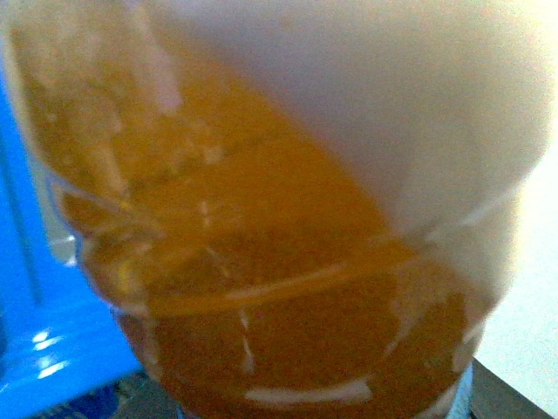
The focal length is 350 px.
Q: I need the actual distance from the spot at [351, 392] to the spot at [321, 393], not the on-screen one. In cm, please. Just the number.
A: 0.7
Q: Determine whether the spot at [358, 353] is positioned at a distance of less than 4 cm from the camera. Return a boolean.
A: false
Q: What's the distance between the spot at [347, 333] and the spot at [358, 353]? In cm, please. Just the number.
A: 0.9
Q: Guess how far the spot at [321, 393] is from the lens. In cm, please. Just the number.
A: 8.4
